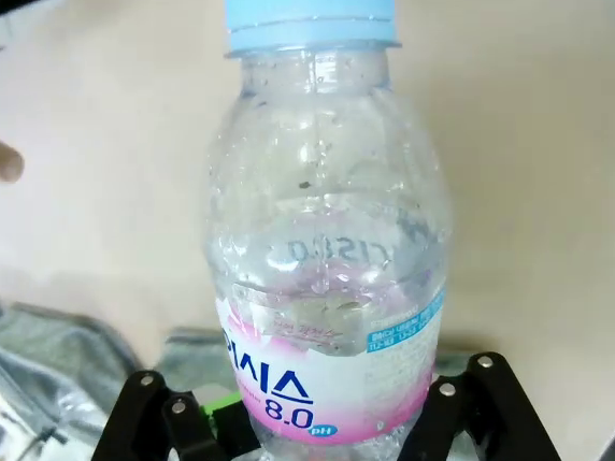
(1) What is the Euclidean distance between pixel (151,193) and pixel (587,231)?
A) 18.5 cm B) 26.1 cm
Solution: B) 26.1 cm
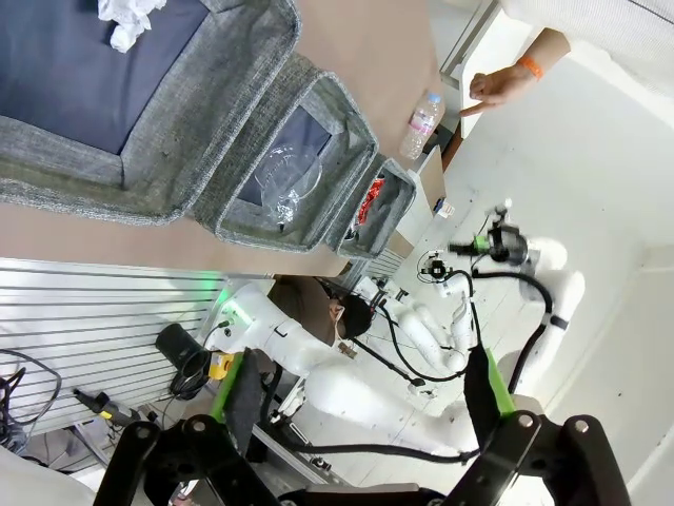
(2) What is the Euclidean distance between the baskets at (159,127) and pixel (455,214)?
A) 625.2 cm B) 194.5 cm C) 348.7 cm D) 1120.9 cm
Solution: C) 348.7 cm
